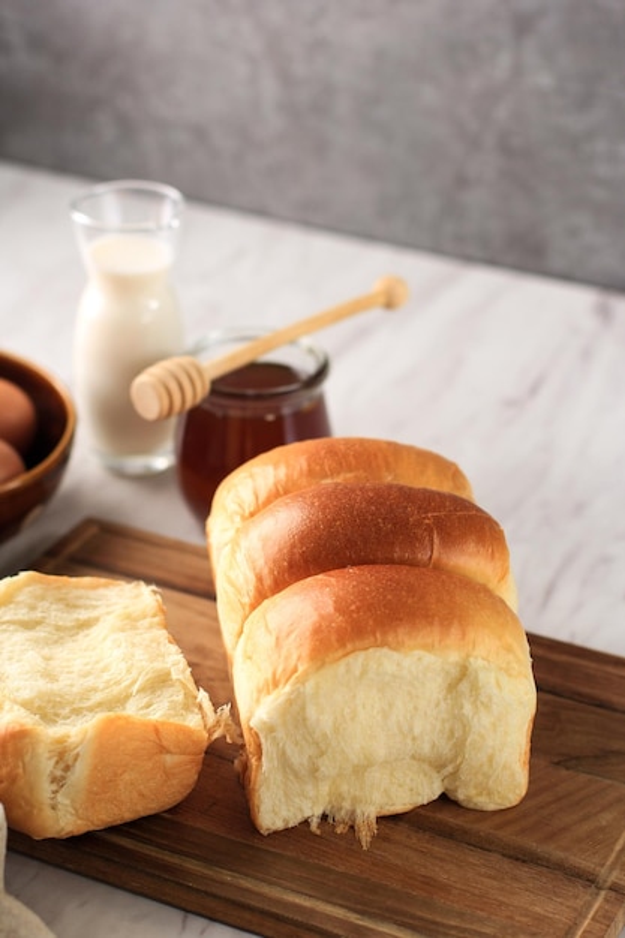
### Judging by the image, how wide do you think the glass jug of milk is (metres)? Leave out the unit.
0.050

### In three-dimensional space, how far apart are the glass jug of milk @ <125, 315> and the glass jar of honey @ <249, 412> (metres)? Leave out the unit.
0.092

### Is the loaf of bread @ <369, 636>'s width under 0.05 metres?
no

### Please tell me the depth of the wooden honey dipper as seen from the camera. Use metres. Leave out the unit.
0.858

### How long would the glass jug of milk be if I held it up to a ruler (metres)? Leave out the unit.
0.139

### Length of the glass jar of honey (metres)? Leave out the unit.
0.086

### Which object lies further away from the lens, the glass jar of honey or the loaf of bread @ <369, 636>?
glass jar of honey

